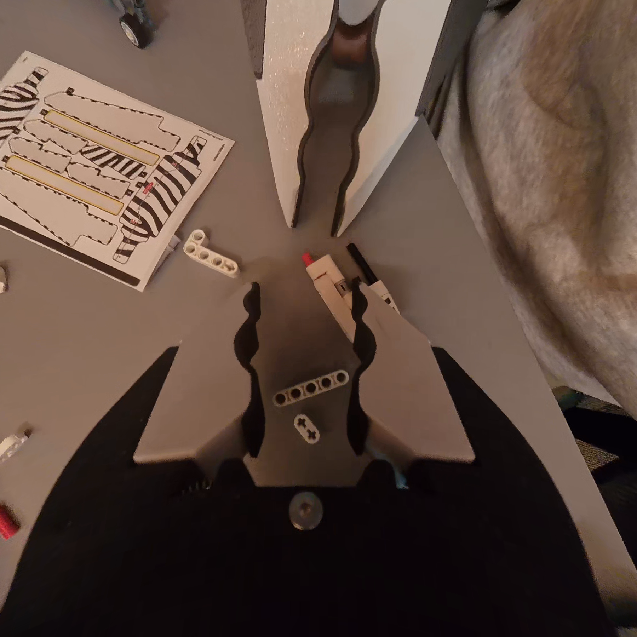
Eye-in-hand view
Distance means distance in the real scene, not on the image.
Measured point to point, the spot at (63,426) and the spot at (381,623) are 0.17 meters apart.
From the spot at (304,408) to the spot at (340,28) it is 0.19 meters.
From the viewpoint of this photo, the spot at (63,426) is 0.14 meters away.
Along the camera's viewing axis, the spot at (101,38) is 0.18 meters out.
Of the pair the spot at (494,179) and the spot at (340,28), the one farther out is the spot at (494,179).
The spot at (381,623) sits 0.04 meters from the camera.
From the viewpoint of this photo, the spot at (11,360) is 0.14 meters away.
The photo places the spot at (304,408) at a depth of 0.15 meters.
